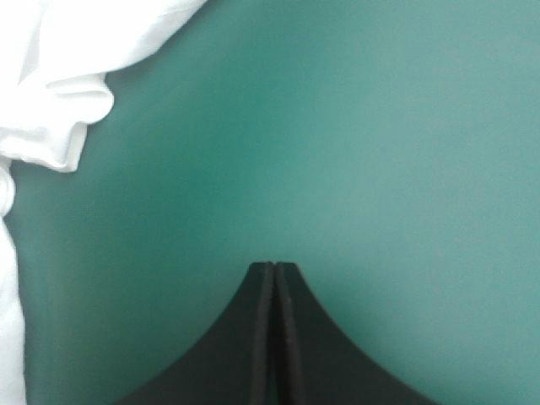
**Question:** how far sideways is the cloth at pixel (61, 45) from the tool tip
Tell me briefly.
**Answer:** Maybe 0.084 m left.

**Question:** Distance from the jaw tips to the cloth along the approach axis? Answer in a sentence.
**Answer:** It's 0.072 m.

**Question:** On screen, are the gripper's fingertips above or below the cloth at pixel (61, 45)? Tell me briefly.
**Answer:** In the image, the gripper's fingertips are below the cloth at pixel (61, 45).

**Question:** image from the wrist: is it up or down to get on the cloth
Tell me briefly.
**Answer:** Up, in the camera frame.

